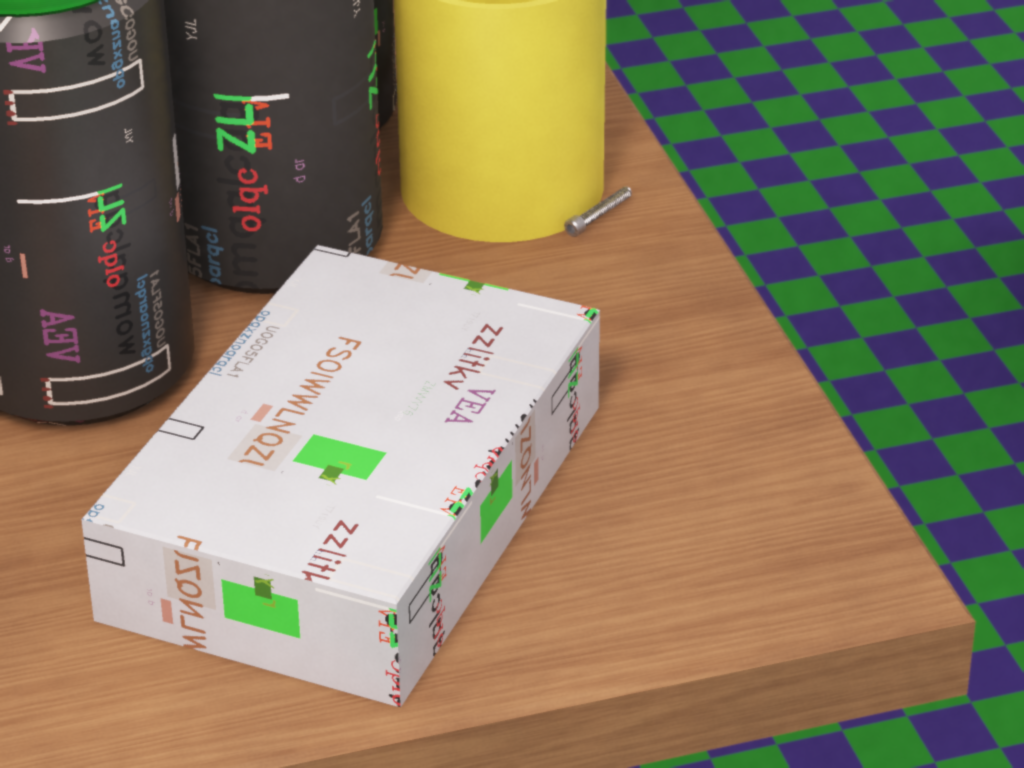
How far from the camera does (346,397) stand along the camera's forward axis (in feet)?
2.554

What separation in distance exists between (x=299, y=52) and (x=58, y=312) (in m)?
0.106

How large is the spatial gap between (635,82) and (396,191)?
6.355 ft

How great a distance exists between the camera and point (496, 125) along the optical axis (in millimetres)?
882

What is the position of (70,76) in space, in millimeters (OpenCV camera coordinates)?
(-117, -82, 757)

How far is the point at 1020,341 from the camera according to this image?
2.479 metres

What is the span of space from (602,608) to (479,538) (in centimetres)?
3.8

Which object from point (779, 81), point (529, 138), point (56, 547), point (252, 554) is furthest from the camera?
point (779, 81)

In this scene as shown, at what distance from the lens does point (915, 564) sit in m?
0.775

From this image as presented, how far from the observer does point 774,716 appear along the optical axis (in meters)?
0.757

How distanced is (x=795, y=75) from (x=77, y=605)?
7.092 feet

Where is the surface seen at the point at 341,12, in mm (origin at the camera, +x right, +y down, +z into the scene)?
(-50, -109, 834)

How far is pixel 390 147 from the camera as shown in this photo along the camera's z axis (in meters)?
0.954

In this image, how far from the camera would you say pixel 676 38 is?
2.919 metres

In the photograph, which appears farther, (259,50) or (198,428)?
(259,50)

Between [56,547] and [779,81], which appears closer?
[56,547]

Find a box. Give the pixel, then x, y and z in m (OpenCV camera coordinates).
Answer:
(346, 473), at (-0.044, 0.024, 0.751)

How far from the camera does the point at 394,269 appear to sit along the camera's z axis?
82.9cm
